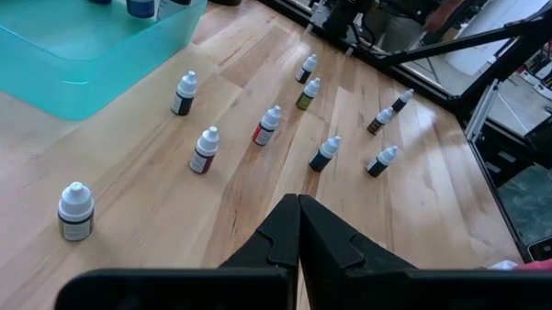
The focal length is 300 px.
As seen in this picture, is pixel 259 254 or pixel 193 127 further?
pixel 193 127

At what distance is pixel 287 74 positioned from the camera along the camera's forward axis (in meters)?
0.484

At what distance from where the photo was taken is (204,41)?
0.441 meters

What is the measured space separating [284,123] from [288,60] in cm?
18.8

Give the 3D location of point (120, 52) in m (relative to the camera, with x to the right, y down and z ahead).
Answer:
(-0.131, -0.086, 0.249)

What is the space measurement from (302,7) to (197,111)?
0.503m

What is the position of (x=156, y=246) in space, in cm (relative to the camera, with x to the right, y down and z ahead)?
(-8.4, 6.5, 20.8)

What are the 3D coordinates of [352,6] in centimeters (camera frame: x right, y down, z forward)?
(16.6, -32.4, 65.1)

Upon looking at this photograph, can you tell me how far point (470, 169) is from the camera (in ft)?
1.760

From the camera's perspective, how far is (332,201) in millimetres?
320

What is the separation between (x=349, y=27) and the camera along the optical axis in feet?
2.348

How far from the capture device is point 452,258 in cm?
34.0

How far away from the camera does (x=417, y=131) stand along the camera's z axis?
0.549 meters

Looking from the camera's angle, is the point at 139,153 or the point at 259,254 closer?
the point at 259,254

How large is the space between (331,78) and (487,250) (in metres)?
0.358

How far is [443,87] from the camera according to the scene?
2.406 feet

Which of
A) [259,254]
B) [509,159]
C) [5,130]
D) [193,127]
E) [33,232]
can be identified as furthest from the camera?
[509,159]

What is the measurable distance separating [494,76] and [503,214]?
0.354 m

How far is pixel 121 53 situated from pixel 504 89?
0.877 metres

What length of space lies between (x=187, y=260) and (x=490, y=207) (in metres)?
0.475

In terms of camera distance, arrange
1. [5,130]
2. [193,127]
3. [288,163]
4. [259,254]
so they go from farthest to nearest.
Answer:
[288,163]
[193,127]
[5,130]
[259,254]

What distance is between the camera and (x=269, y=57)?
0.499m

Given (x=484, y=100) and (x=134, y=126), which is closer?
(x=134, y=126)
